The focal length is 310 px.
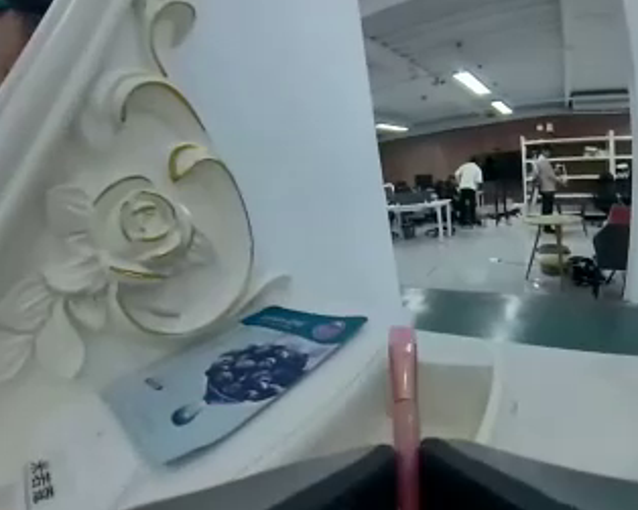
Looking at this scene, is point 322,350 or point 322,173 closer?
point 322,350

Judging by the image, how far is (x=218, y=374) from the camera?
17.9 centimetres

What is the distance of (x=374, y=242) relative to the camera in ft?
1.604

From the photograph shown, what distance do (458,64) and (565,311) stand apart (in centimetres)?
345.2

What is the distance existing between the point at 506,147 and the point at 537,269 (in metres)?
2.322

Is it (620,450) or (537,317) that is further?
(537,317)

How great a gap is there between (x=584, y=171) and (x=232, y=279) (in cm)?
527.1

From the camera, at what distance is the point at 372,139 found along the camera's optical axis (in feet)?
1.608

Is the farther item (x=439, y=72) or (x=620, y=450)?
(x=439, y=72)

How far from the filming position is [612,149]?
9.887 ft

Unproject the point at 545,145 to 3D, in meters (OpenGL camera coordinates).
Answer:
(3.314, 1.796, -3.723)

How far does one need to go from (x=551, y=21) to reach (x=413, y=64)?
1.829 metres

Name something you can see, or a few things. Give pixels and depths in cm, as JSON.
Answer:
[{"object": "open drawer", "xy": [478, 380], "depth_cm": 16.4}]

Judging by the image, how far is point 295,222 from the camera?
0.366 m

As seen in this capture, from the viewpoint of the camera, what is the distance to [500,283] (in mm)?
2748

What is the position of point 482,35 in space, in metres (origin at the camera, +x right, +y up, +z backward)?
(1.606, 2.475, -2.672)

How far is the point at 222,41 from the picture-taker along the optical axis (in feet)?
0.945

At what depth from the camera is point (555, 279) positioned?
2522 millimetres
